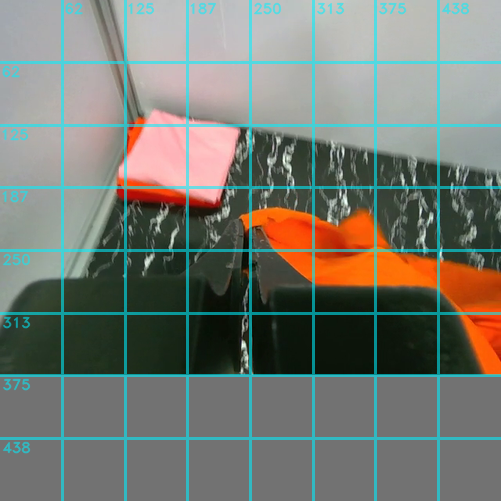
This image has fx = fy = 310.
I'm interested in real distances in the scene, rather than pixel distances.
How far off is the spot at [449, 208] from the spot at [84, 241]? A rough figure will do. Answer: 86 cm
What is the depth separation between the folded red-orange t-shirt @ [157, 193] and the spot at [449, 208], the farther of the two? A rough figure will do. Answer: 12 cm
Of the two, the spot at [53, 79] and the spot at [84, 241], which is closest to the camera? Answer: the spot at [53, 79]
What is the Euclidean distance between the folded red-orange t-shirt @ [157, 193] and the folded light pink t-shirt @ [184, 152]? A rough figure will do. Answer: 11 cm
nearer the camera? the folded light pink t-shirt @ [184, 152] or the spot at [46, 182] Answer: the spot at [46, 182]
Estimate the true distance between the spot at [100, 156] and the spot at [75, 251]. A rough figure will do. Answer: 21 cm
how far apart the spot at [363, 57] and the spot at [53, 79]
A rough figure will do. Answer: 56 cm
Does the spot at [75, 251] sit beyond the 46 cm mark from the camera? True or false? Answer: true
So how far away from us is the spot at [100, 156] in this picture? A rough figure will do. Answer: 67 cm
